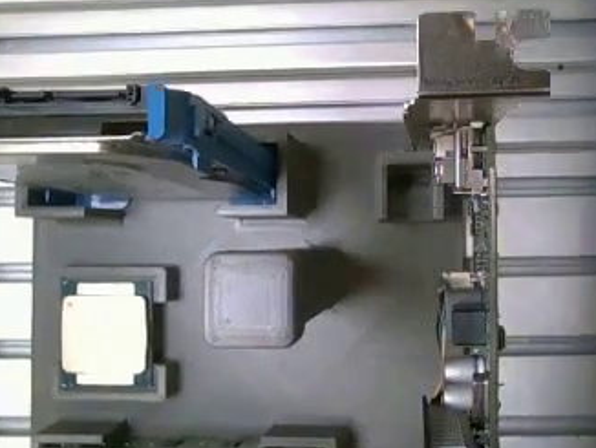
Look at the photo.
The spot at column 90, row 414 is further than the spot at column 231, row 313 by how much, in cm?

15.4

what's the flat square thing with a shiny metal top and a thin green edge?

a computer processor (cpu)

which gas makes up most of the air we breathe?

nitrogen

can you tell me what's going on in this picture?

computer parts, including a chip and an upright circuit board with a metal bracket, sit in a grey fixture on a ribbed metal surface.

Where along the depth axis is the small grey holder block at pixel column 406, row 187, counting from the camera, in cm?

32.8

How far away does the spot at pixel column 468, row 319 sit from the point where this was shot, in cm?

13.2

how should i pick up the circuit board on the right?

by its edges or bracket, without touching the components

